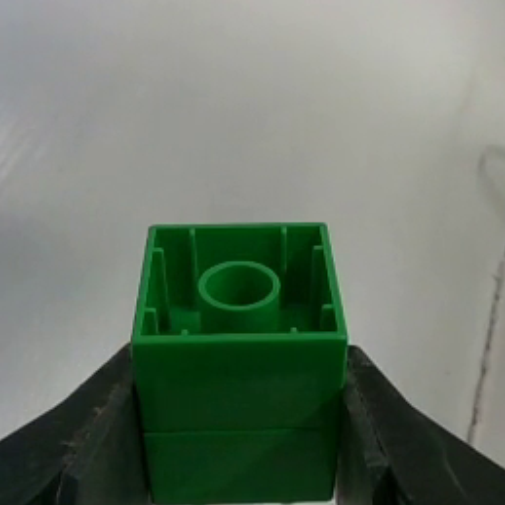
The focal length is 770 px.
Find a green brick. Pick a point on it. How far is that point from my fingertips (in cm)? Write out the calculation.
Where the fingertips would meet: at (245, 364), depth ≈ 14.9 cm
Green brick: at (240, 328), depth ≈ 12.2 cm
Ahead = object depth - fingertip depth = 12.2 - 14.9 = -2.7 cm
Right of the fingertips ≈ 0.0 cm
Down from the fingertips ≈ -0.9 cm
Distance = √(ahead² + right² + down²) = √((-2.7)² + 0.0² + (-0.9)²) = 2.8 cm
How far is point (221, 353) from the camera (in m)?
0.115
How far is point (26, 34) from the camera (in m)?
0.382
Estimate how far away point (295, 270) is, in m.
0.138
